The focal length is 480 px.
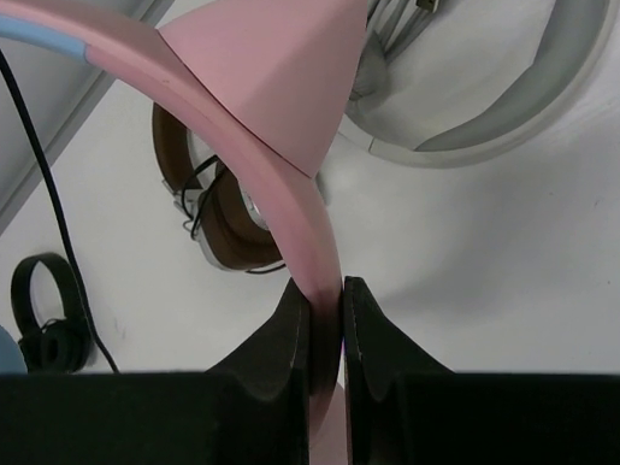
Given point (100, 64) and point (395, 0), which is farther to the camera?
point (395, 0)

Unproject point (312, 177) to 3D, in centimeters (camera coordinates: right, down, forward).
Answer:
(0.1, -1.4, 11.8)

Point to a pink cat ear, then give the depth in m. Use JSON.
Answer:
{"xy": [284, 60], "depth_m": 0.102}

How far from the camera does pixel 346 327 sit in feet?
0.355

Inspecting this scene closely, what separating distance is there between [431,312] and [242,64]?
0.892ft

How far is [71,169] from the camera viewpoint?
1.918 ft

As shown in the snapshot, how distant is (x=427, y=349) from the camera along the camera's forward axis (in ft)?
1.129

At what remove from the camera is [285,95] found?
0.104m

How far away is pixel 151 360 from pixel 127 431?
0.575m

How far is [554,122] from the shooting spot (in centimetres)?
26.3

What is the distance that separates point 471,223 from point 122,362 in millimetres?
481

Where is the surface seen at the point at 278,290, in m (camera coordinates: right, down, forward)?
(-0.027, 0.051, 0.421)

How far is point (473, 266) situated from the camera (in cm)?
31.0

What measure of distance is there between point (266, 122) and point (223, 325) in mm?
396

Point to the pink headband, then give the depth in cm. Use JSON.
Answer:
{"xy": [293, 205], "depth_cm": 10.8}

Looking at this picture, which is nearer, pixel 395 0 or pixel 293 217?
pixel 293 217

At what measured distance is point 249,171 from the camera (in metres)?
0.104

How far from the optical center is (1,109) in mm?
553
